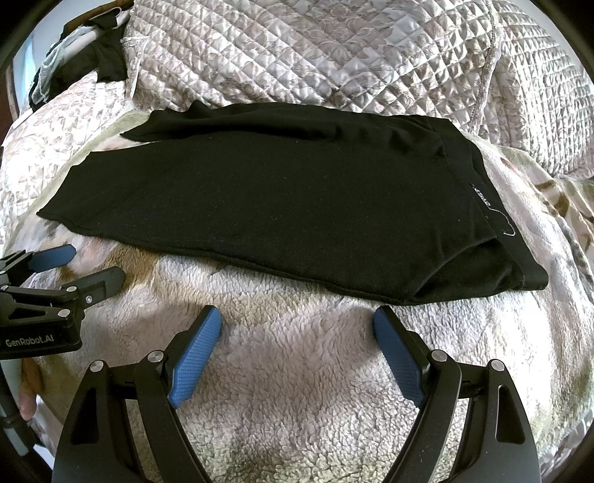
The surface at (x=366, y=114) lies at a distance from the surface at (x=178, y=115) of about 34.0 centimeters.
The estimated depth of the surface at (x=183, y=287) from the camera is 12.3 centimeters.
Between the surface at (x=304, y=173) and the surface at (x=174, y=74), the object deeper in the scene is the surface at (x=174, y=74).
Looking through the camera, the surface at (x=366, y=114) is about 32.8 centimeters away.
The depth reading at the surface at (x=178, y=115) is 33.1 centimeters.
